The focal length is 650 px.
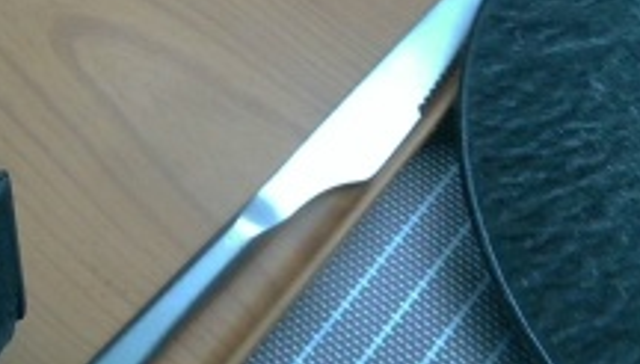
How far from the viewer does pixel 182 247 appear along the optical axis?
0.18 m

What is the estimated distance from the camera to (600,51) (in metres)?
0.19

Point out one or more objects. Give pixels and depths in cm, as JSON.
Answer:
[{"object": "knife", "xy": [303, 190], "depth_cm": 18.3}]

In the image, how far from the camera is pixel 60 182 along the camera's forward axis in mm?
187

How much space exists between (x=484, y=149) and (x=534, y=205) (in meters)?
0.02

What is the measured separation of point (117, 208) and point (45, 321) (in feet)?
0.12

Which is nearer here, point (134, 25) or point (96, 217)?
point (96, 217)

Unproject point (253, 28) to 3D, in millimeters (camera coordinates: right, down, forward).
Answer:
(-22, -50, 205)

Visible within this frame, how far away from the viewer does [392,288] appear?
0.18 meters

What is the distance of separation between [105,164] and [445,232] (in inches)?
4.00

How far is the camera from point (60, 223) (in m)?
0.18

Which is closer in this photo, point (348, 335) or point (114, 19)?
point (348, 335)

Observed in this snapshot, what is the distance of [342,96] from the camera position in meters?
0.20

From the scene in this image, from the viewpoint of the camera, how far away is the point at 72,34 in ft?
0.67

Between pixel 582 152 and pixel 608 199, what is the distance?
0.01m

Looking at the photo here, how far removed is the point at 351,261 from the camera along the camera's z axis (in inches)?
7.23

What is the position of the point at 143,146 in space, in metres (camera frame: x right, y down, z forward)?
(-0.053, -0.011, 0.191)
